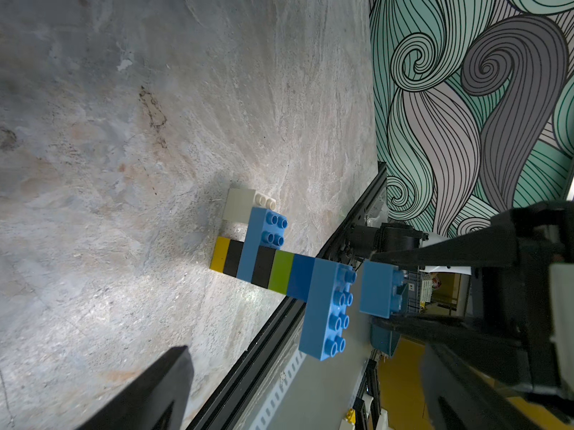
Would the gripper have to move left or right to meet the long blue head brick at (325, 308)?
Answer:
The answer is right.
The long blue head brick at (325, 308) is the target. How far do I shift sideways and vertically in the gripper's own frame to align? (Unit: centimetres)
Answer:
To line the gripper up with the long blue head brick at (325, 308) in its own frame, it should move 1.4 centimetres right and 4.0 centimetres down.
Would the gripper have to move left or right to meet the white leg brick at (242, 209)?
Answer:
The answer is left.
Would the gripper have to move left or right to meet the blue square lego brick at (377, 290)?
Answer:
The answer is right.
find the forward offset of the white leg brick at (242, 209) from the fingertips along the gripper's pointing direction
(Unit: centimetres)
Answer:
I'd say 15.5 centimetres.
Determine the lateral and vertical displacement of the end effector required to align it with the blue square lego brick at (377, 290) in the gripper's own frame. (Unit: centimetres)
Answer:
It's 4.7 centimetres right and 2.2 centimetres down in the gripper's frame.
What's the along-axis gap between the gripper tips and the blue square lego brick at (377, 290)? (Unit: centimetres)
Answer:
5.9 centimetres forward.
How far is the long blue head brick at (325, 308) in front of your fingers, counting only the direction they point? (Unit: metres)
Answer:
Approx. 0.062 metres.
